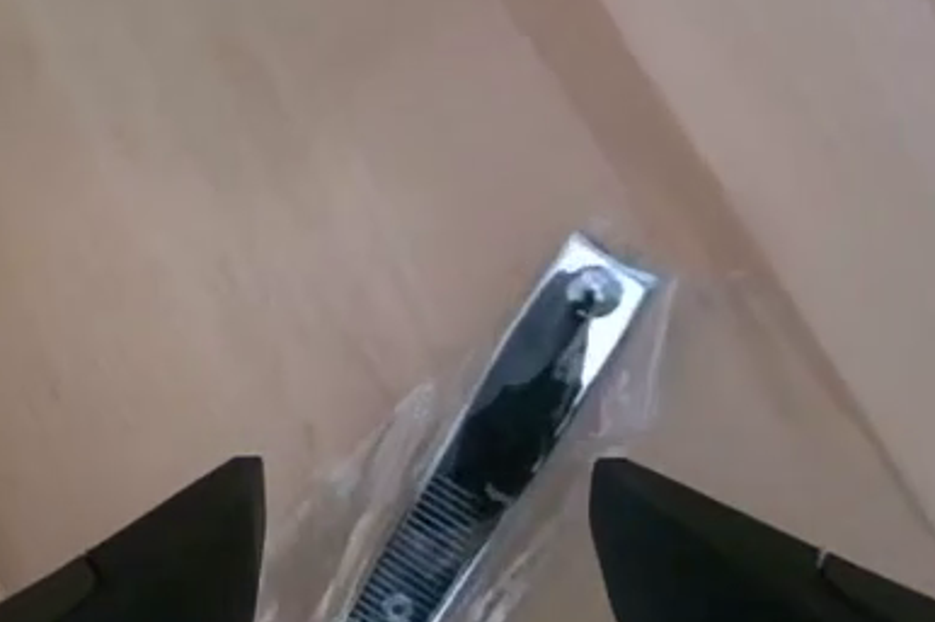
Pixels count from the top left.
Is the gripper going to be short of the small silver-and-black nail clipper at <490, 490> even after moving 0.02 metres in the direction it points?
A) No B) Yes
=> A)
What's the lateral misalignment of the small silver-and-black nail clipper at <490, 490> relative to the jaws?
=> right by 0.009 metres
